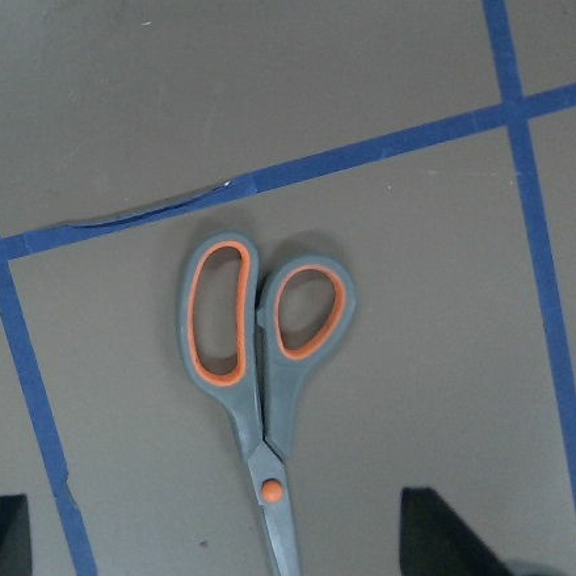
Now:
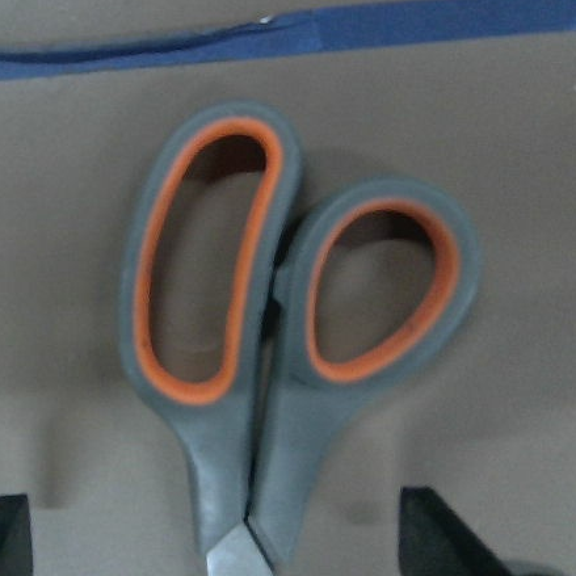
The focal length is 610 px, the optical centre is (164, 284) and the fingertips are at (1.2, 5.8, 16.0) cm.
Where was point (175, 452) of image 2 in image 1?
[221, 412]
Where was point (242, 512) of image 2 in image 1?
[261, 435]
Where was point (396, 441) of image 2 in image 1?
[333, 383]
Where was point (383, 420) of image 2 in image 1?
[324, 374]
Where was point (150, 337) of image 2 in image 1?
[198, 357]
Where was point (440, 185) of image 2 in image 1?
[329, 250]
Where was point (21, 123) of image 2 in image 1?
[108, 258]
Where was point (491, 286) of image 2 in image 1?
[362, 299]
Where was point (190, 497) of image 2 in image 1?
[232, 434]
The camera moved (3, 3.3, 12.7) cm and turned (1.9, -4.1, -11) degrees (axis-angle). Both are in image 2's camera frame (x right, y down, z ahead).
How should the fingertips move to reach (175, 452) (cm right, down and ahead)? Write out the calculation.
Same point in image 1: (221, 412)
Lens distortion: small
Corrected for the turn = (221, 412) rotated by (-1.9, 4.1, 11) degrees = (238, 447)
Shift in x = 238 − 175 = 63 px
Pixels from centre = 238 − 164 = 74 px
Depth = (focal length × move right − pixels from centre × move ahead) ÷ shift = (610 × 3 − 74 × 12.7) ÷ 63 = (1830 − 939.8) ÷ 63 = 890.2 ÷ 63 = 14.1 cm
Right of the camera = (x − centre x) × depth ÷ focal length = (175 − 164) × 14.1 ÷ 610 = 0.3 cm
Down from the camera = (y − centre y) × depth ÷ focal length = (452 − 284) × 14.1 ÷ 610 = 3.9 cm
From the fingertips = (right, down, depth) − fingertips = (0.3, 3.9, 14.1) − (1.2, 5.8, 16.0) = (-0.9, -1.9, -1.9) cm
Between the fingers? no
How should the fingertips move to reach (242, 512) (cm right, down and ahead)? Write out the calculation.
Same point in image 1: (261, 435)
Lens distortion: small
Corrected for the turn = (261, 435) rotated by (-1.9, 4.1, 11) degrees = (274, 479)
Shift in y = 479 − 512 = -33 px
Pixels from centre = 479 − 284 = 195 px
Depth = (focal length × move down − pixels from centre × move ahead) ÷ shift = (610 × 3.3 − 195 × 12.7) ÷ (-33) = (2013 − 2476.5) ÷ (-33) = -463.5 ÷ (-33) = 14.0 cm
Right of the camera = (x − centre x) × depth ÷ focal length = (242 − 164) × 14.0 ÷ 610 = 1.8 cm
Down from the camera = (y − centre y) × depth ÷ focal length = (512 − 284) × 14.0 ÷ 610 = 5.2 cm
From the fingertips = (right, down, depth) − fingertips = (1.8, 5.2, 14.0) − (1.2, 5.8, 16.0) = (0.6, -0.6, -2.0) cm
Between the fingers? yes
